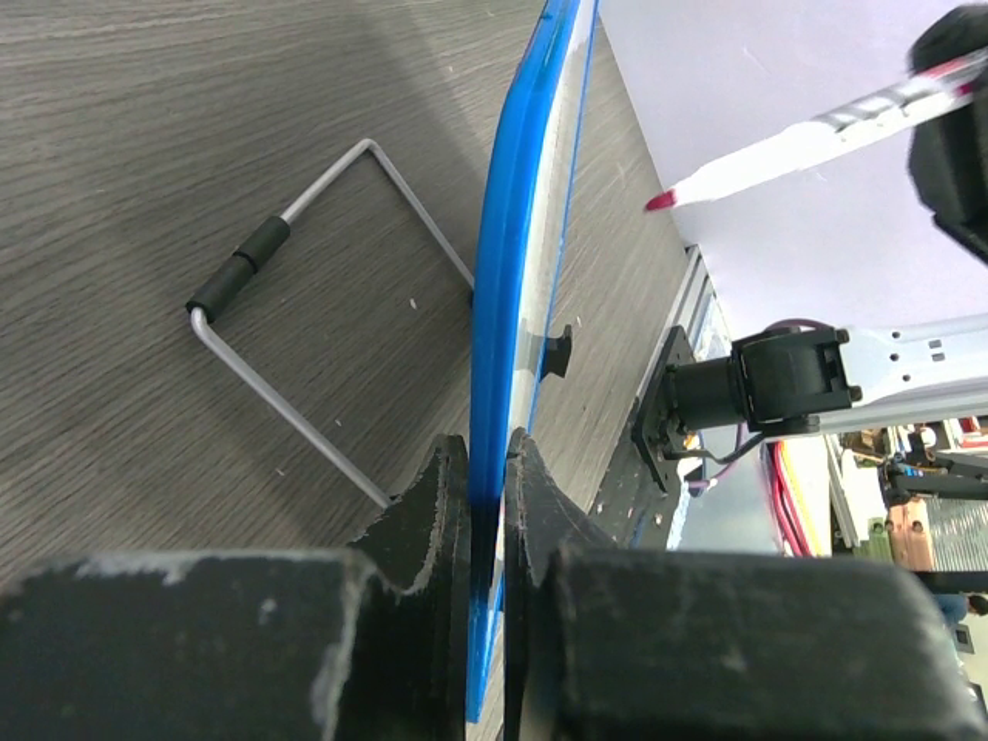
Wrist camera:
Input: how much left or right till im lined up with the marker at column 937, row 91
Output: 9.9 centimetres to the right
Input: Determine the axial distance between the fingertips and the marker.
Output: 4.7 centimetres
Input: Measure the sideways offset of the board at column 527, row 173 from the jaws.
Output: 0.8 centimetres to the right
